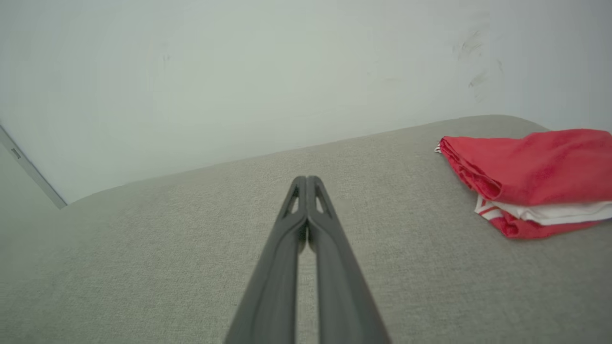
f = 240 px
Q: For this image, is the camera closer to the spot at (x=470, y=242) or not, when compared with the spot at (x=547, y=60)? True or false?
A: true
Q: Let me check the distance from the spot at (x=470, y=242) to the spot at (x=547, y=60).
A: about 23.9 inches
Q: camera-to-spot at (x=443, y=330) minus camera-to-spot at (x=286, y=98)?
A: about -18.1 inches
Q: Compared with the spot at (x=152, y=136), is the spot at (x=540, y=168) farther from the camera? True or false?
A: false
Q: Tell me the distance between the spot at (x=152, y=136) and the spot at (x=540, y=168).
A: about 34.6 inches
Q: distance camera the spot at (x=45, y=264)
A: about 13.9 inches
